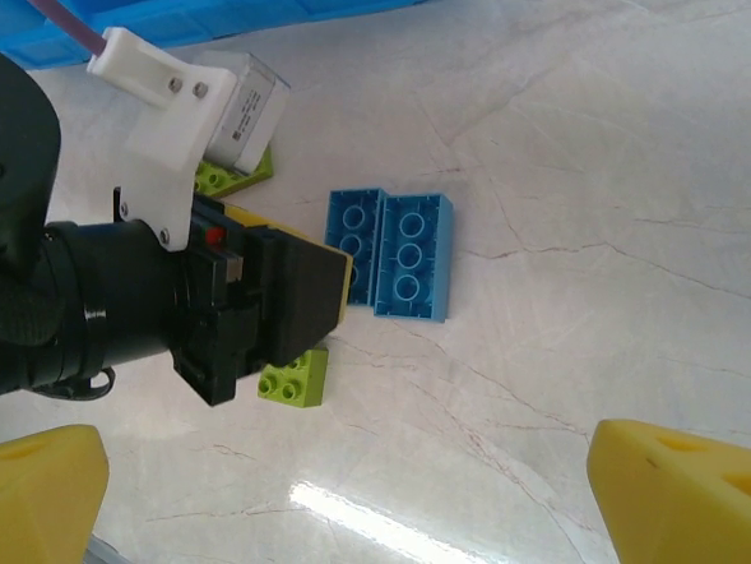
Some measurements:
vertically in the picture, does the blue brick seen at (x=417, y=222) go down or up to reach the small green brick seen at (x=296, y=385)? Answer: down
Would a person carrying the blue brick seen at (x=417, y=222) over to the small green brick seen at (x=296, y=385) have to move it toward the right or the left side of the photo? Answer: left
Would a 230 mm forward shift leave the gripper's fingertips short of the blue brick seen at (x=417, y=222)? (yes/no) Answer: no
